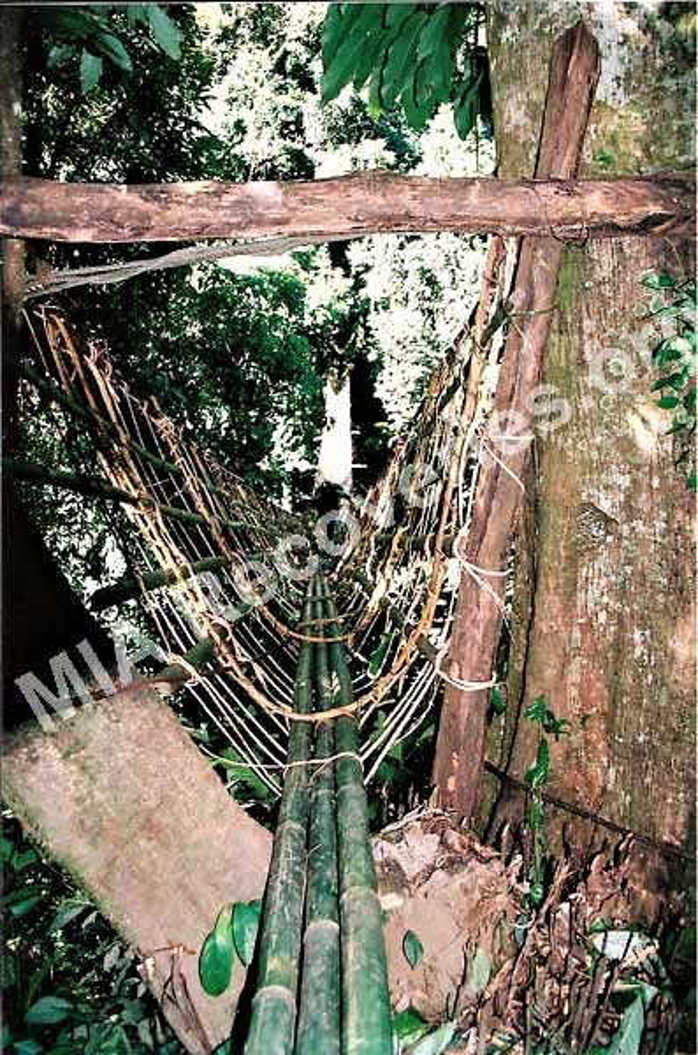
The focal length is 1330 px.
From the image, the width of the green bamboo pole located at (283,887) is estimated at 0.08m.
The scene depth at the green bamboo pole located at (283,887) is 3.30m.
